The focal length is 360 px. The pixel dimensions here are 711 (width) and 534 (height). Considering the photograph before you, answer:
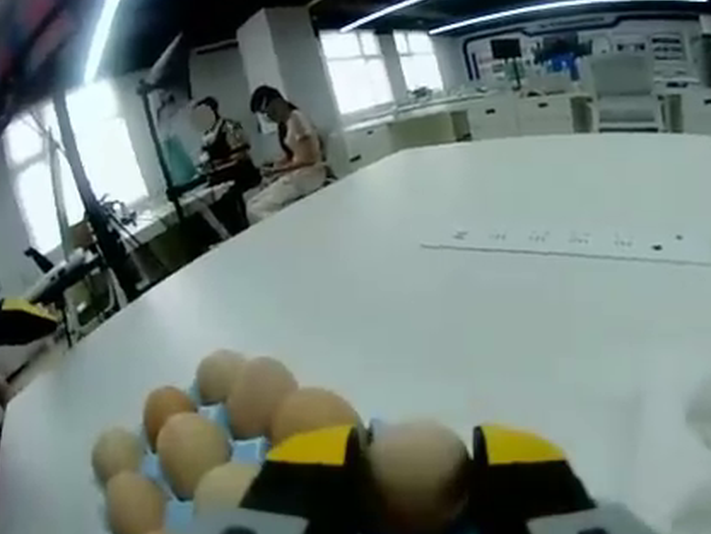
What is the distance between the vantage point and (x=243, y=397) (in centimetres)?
16.3

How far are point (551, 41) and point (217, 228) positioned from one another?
4944mm

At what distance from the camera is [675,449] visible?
3.68 inches

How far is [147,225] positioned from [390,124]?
2.130 meters

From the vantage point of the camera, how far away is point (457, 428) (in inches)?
6.41

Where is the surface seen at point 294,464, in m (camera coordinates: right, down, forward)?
(-0.017, 0.048, 0.079)

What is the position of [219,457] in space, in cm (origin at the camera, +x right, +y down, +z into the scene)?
(-6.4, 8.4, 13.7)

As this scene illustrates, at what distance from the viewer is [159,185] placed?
13.264 ft

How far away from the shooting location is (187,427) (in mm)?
145

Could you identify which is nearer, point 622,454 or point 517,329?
point 622,454

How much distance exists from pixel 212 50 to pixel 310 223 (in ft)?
16.734

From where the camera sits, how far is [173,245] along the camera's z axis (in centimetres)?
196.9

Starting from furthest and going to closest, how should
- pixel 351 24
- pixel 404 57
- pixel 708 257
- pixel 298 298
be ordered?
1. pixel 404 57
2. pixel 351 24
3. pixel 298 298
4. pixel 708 257

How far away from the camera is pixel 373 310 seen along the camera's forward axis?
29.3 centimetres

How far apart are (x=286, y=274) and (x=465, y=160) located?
477 mm

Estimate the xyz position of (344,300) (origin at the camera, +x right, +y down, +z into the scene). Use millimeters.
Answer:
(-10, 30, 323)

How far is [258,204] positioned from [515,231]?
2014 millimetres

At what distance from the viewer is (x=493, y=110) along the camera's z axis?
86.48 inches

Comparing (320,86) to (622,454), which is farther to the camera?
(320,86)

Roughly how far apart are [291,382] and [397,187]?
0.520 m

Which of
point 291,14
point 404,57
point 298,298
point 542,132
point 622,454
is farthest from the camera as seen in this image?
point 404,57

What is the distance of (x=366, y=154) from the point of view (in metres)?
3.233

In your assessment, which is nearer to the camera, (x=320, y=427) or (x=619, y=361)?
(x=320, y=427)
